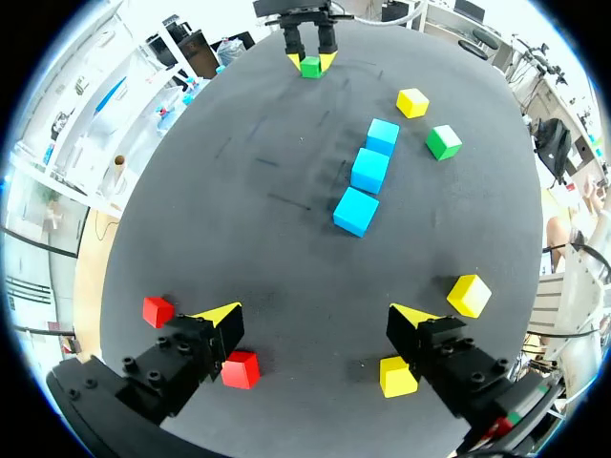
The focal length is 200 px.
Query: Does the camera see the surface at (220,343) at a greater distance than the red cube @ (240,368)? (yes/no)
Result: No
